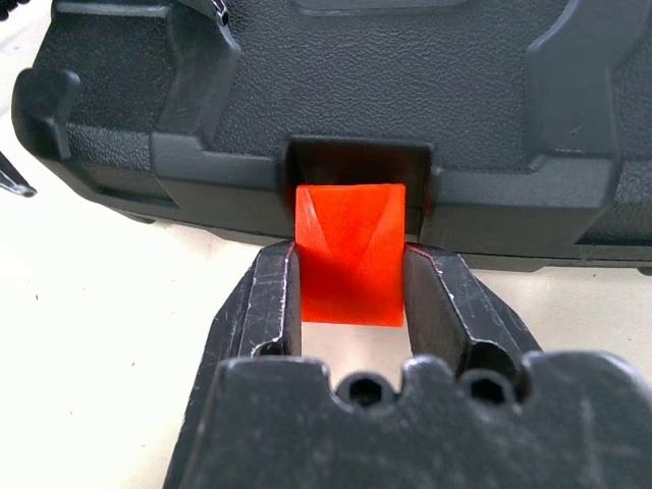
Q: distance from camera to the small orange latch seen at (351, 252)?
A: It's 9.8cm away.
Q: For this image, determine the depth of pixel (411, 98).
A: Looks like 10.3cm.
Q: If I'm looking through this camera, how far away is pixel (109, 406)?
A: 14.6cm or so.
